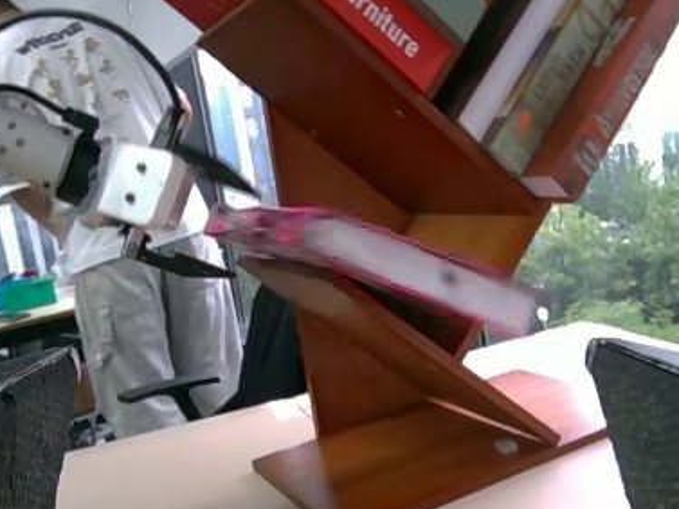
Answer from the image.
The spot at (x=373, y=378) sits 60.0 centimeters from the camera.
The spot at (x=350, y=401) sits 59.5 centimeters from the camera.
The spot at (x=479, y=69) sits 44.1 centimeters from the camera.
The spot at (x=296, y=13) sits 39.3 centimeters from the camera.
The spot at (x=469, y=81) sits 44.5 centimeters from the camera.
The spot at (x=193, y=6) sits 44.9 centimeters from the camera.
